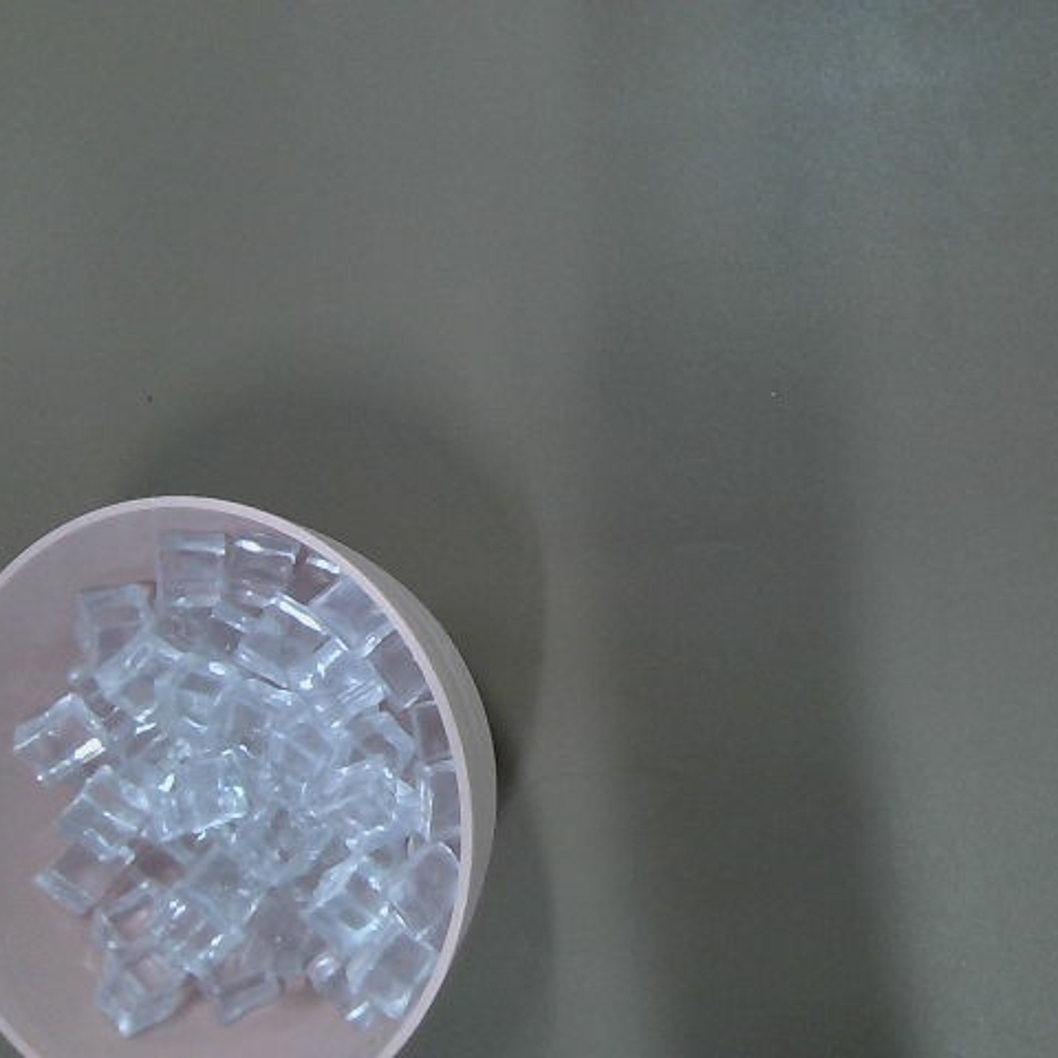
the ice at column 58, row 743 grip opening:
29 mm
